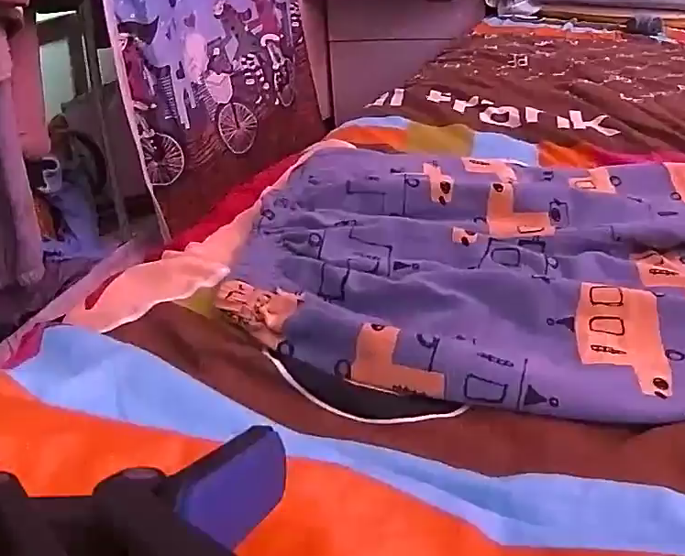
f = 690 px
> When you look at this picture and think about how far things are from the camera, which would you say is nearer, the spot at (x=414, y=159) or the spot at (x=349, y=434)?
The spot at (x=349, y=434).
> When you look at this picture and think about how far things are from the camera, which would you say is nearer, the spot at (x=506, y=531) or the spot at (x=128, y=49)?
The spot at (x=506, y=531).
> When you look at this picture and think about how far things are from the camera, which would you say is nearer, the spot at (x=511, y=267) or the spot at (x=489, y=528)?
The spot at (x=489, y=528).
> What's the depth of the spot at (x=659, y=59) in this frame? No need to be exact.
Approximately 1.05 meters.
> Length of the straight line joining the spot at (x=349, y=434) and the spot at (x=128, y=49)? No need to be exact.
Approximately 0.83 meters.
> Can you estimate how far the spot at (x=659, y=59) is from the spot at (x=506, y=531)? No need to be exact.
Approximately 1.09 meters.
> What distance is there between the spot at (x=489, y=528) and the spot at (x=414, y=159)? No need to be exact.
Approximately 0.34 meters.
